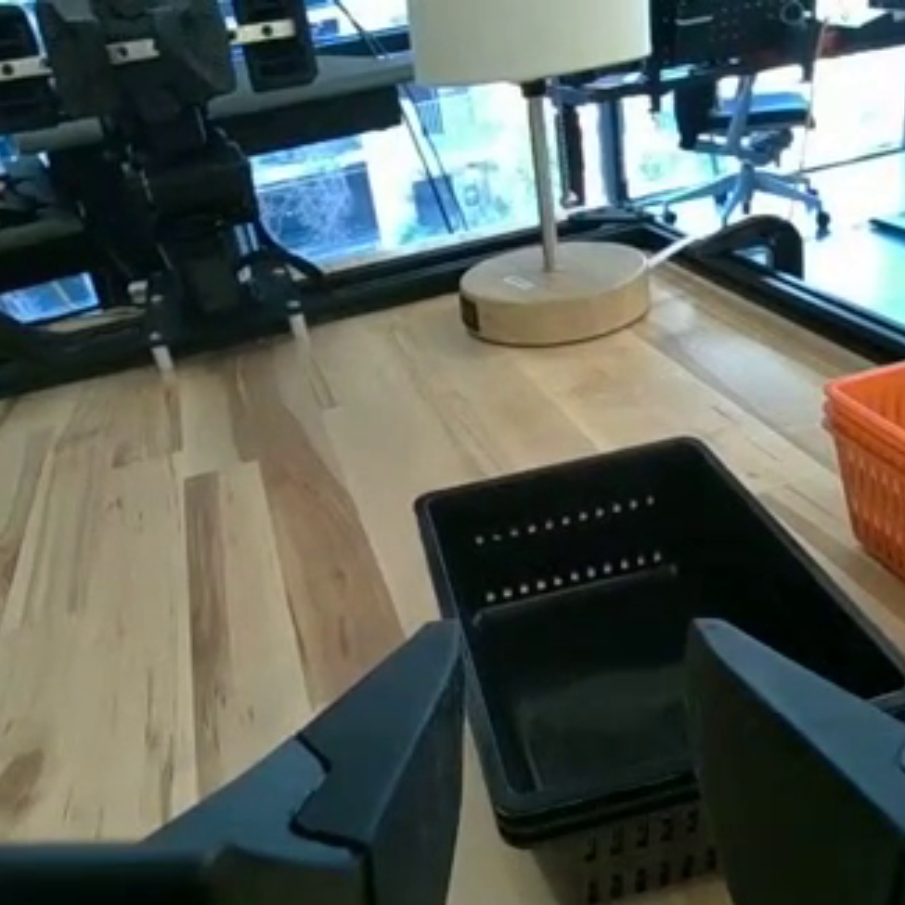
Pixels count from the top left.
1. Left or right: where is the black basket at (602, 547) relative to the jaws?
Right.
2. If we only count the gripper's forward direction, how far is the black basket from the fingertips in millimeters?
239 mm.
